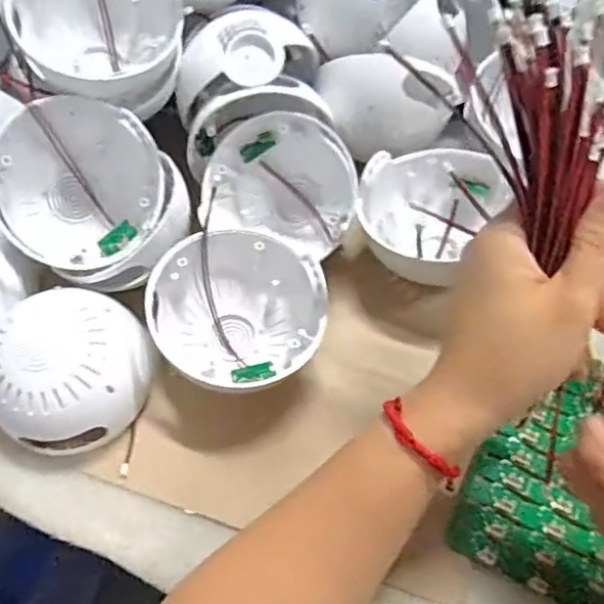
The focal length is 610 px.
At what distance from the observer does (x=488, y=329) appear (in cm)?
29.1

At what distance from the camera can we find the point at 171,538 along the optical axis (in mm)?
377

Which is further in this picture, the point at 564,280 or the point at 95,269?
the point at 95,269

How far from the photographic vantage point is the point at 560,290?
0.29m

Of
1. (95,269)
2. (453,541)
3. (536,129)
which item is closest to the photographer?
(536,129)

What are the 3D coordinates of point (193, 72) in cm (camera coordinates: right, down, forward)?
(-8.1, -17.1, 45.2)

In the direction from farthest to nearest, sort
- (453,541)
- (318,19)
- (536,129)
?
(318,19)
(453,541)
(536,129)

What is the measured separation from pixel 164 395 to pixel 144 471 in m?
0.06

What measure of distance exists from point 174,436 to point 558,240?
0.27 metres

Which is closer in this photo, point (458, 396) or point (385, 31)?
point (458, 396)

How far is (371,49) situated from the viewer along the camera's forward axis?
1.552 feet

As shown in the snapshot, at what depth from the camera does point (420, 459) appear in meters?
0.30

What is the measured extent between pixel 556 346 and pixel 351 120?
0.832ft

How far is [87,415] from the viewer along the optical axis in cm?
38.0

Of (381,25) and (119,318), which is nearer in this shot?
(119,318)

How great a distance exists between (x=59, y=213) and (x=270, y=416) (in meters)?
0.22

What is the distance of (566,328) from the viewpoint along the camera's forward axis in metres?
0.29

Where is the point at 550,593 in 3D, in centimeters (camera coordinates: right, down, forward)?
(14.0, 16.6, 36.4)

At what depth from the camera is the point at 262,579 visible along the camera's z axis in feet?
1.06

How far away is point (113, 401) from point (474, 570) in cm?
24.2

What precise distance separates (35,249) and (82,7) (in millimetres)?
191

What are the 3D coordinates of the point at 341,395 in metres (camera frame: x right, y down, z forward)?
(0.027, 0.066, 0.434)

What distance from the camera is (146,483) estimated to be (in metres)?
0.40
